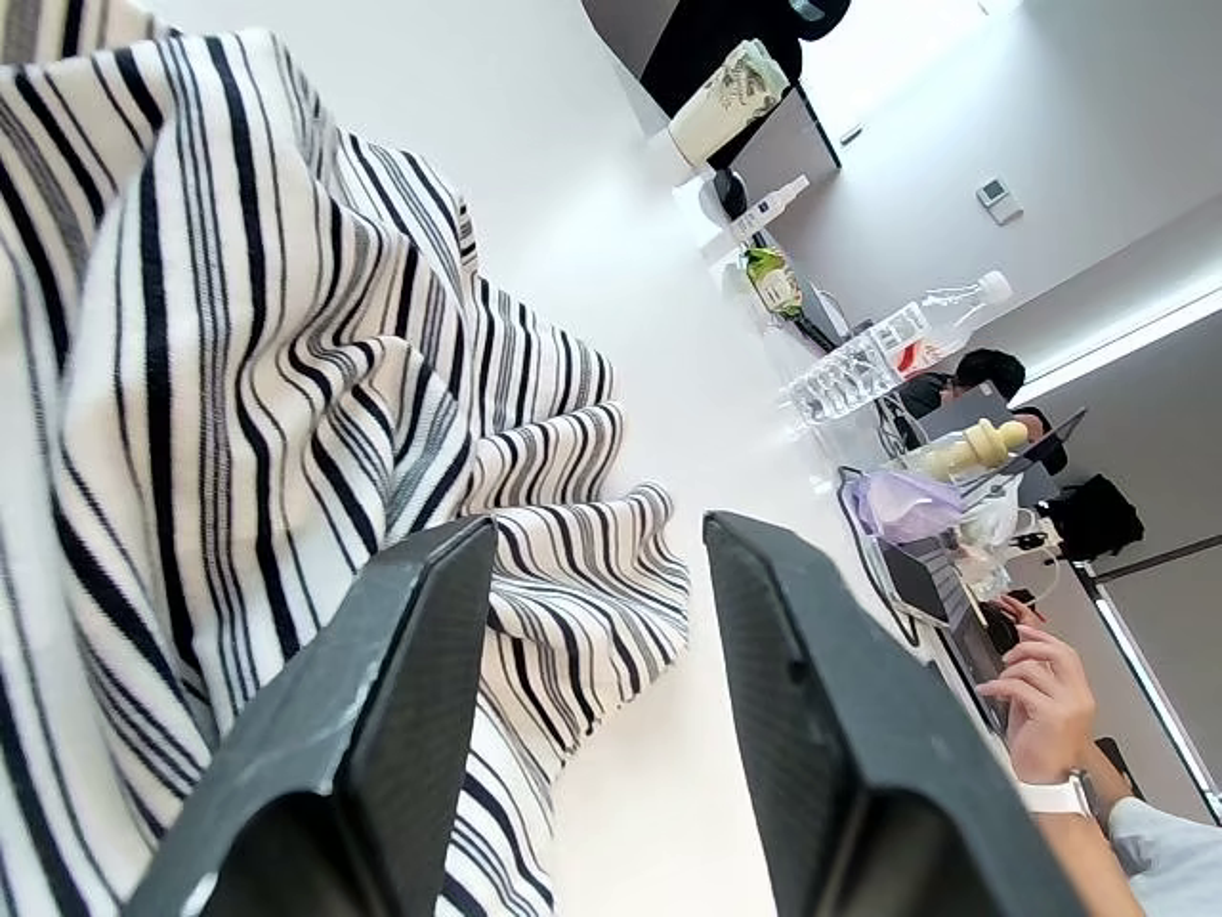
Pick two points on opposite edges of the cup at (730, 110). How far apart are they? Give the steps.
Real span ≈ 7.6 cm
Opposite edges: (707, 82), (745, 128)
Span in the image = √((745 − 707)² + (128 − 82)²) = 60 px
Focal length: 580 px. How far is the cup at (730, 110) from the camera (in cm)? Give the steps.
Depth = focal length × real span ÷ span in the image = 580 × 7.6 ÷ 60 = 73.5 cm
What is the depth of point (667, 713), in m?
0.223
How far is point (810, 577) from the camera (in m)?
0.072
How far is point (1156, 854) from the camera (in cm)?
79.5
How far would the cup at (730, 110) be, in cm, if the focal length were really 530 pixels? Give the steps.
Depth = focal length × real span ÷ span in the image = 530 × 7.6 ÷ 60 = 67.1 cm
